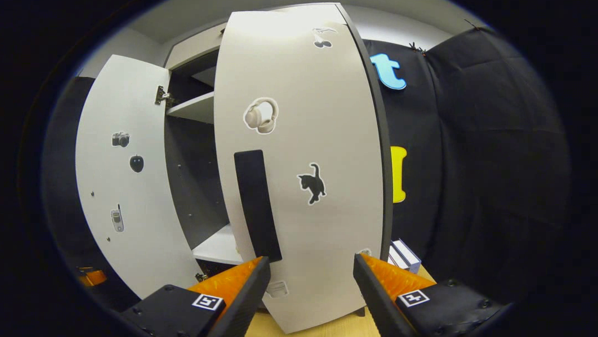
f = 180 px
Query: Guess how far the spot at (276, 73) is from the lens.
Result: around 24.5 centimetres
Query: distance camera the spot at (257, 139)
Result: around 24.7 centimetres
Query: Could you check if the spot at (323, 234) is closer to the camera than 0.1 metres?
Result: no
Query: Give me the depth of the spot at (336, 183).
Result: around 27.3 centimetres
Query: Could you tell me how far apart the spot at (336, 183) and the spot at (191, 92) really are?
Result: around 54.8 centimetres
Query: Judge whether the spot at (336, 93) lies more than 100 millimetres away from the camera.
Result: yes
